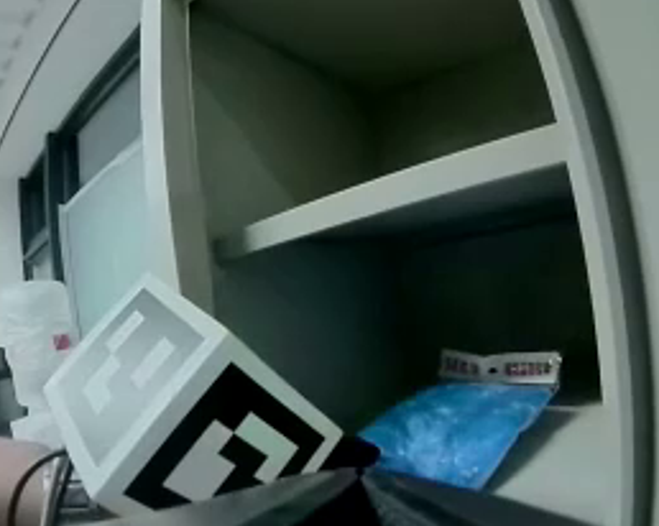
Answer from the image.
**Question:** Find the distance between the surface at column 312, row 361 and the camera. Roughly is fine.
**Answer:** about 0.38 m

**Question:** What is the depth value of the surface at column 21, row 307? Roughly is fine.
**Answer:** about 1.19 m

**Question:** depth from camera for the surface at column 226, row 202
Roughly is fine.
**Answer:** about 0.32 m

**Question:** Compute the depth of the surface at column 624, row 202 in camera coordinates. Roughly is fine.
**Answer:** about 0.11 m

**Question:** Which has more distance from the camera: the surface at column 394, row 368 or the surface at column 29, row 70?
**Answer:** the surface at column 29, row 70

